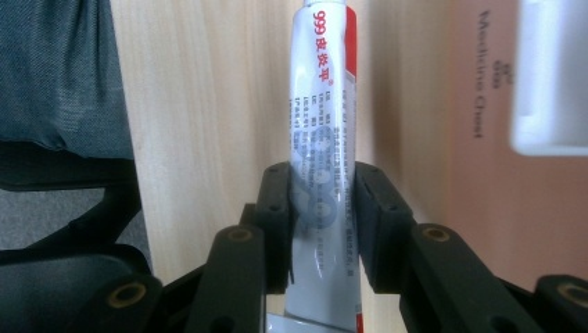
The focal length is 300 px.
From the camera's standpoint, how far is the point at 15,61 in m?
0.218

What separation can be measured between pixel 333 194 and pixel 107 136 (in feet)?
0.725

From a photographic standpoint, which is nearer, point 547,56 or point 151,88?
point 547,56

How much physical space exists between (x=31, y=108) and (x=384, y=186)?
0.937 ft

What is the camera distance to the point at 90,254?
0.178 meters

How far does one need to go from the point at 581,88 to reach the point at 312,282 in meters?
0.082

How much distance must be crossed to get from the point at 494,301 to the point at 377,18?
0.517 ft

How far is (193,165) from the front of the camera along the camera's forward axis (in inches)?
7.15

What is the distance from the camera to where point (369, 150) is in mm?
182

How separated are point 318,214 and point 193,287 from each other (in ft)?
0.129

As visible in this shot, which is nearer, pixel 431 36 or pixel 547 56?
pixel 547 56

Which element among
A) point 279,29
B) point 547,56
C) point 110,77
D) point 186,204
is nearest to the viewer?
point 547,56

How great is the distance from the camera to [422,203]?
0.190m

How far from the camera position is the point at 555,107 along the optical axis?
0.233 feet

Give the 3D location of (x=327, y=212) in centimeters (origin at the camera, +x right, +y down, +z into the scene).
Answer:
(1.0, 1.4, 8.8)

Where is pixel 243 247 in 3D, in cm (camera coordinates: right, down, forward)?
(-1.1, 1.7, 6.5)

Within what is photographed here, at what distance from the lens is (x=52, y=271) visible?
0.580 feet

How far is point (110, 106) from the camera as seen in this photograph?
229 mm

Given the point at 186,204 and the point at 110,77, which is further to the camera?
the point at 110,77

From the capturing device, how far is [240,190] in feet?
0.608

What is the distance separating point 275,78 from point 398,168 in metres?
0.092

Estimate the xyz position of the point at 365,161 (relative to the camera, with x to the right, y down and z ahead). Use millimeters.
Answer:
(44, -3, 184)

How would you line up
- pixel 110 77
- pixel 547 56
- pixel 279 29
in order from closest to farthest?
pixel 547 56
pixel 279 29
pixel 110 77
